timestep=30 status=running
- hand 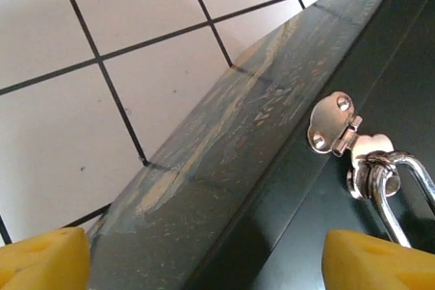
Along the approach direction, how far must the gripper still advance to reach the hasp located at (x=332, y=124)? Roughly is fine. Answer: Close to 3 centimetres.
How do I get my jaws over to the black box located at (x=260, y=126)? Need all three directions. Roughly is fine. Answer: Go 2 centimetres right, 0 centimetres up and 5 centimetres forward.
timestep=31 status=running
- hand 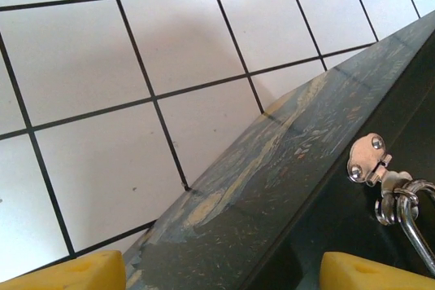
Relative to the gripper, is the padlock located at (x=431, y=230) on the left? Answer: Nope.
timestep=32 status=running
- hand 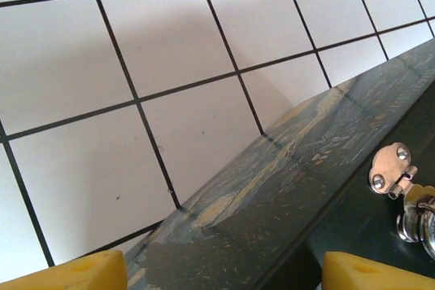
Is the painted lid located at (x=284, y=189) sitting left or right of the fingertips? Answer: Right, I think.
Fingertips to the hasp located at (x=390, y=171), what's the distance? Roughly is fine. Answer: I'd put it at 7 centimetres.
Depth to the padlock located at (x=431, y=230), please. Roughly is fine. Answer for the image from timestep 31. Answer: About 13 centimetres.
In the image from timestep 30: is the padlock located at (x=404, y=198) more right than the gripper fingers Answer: Yep.
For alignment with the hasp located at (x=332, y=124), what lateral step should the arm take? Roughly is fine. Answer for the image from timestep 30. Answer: 4 centimetres right, approximately.
